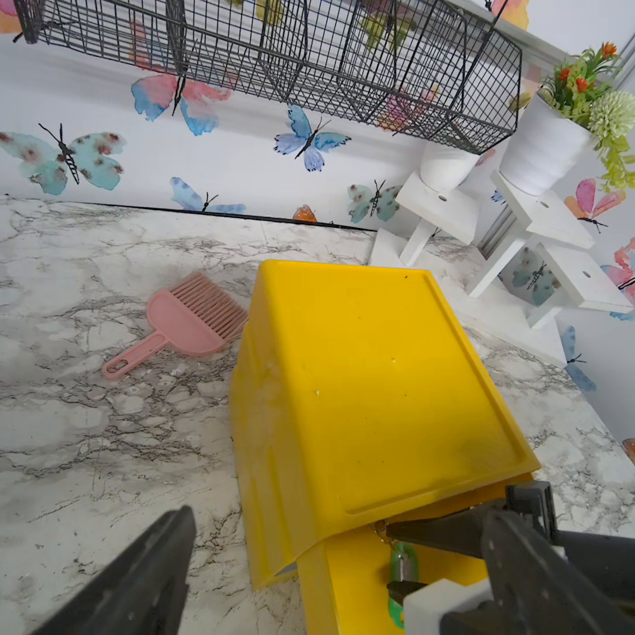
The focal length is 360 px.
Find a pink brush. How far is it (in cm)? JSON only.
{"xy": [196, 318], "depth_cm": 48.8}
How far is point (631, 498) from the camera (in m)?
0.605
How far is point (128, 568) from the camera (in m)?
0.070
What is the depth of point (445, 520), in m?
0.188
